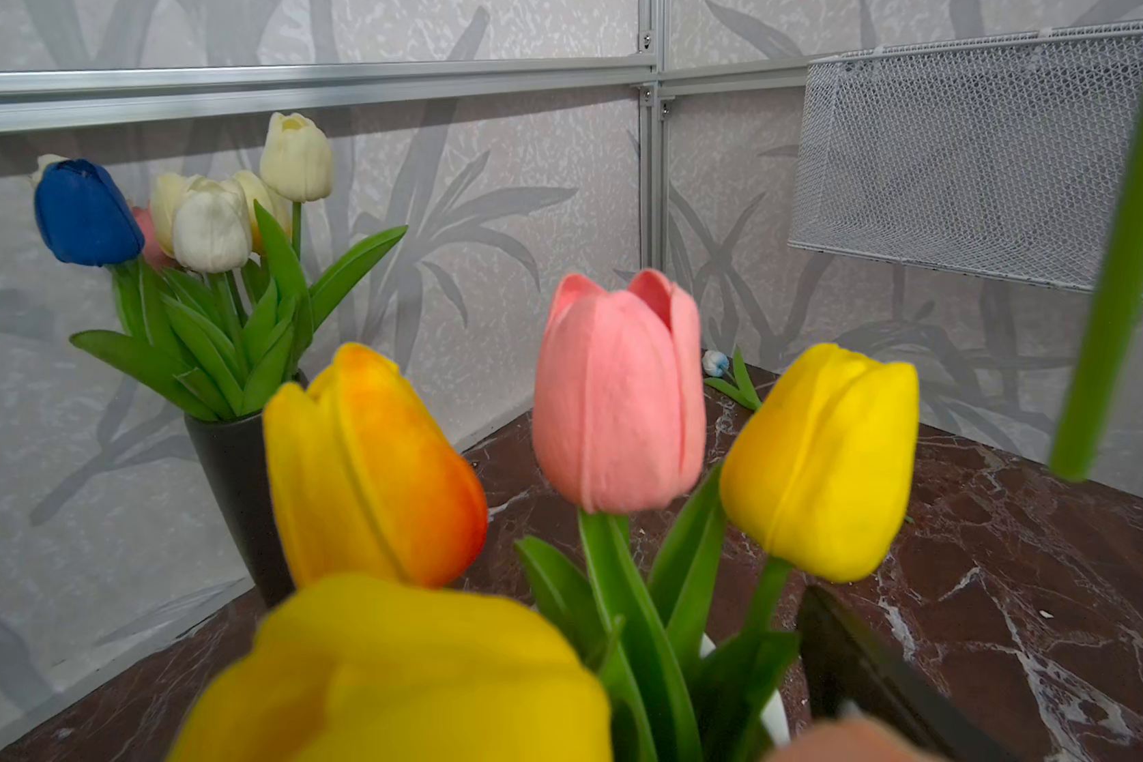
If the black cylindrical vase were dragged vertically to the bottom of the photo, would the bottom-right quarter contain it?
no
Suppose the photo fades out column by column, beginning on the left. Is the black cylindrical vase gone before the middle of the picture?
yes
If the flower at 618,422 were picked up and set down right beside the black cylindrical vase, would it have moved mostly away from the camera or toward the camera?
away from the camera
